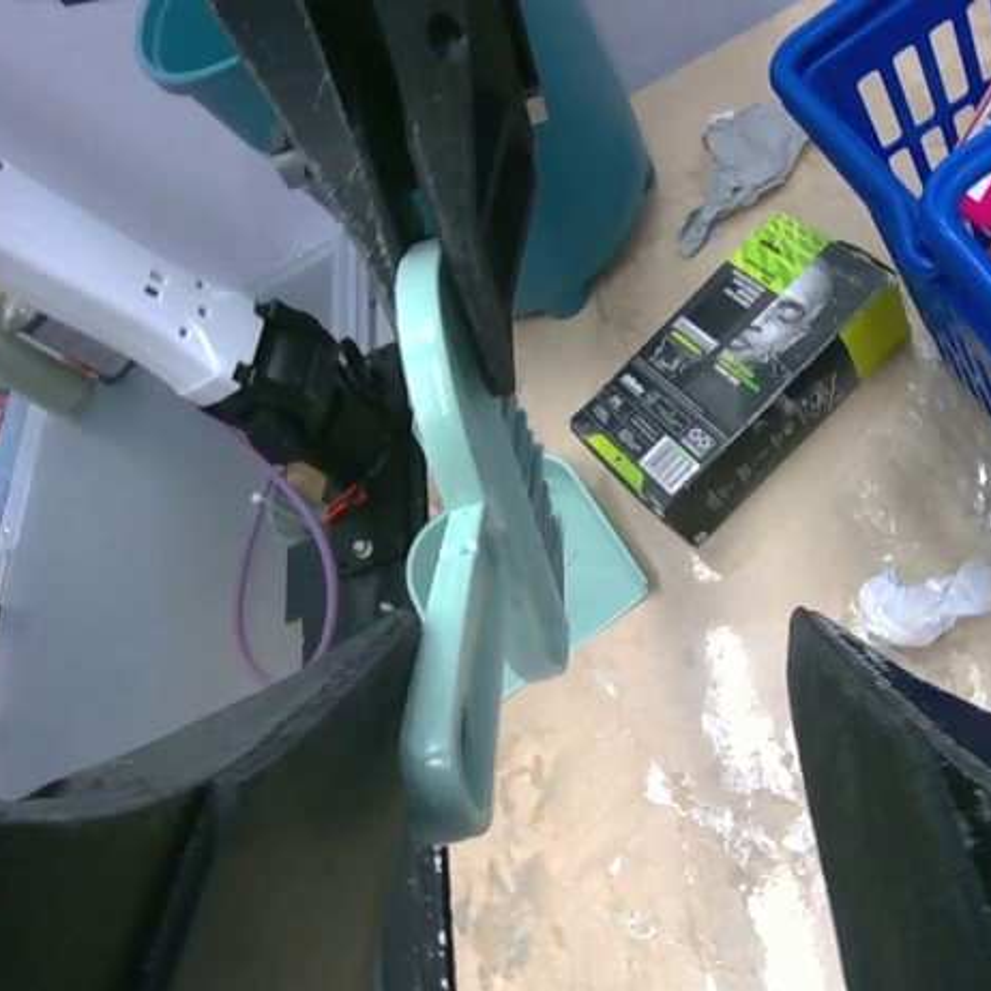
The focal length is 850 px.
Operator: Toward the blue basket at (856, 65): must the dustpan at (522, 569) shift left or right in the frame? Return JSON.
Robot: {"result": "right"}
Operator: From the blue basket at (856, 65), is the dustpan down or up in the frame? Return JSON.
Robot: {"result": "down"}
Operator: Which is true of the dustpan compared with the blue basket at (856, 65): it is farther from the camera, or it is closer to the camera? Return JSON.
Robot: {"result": "closer"}
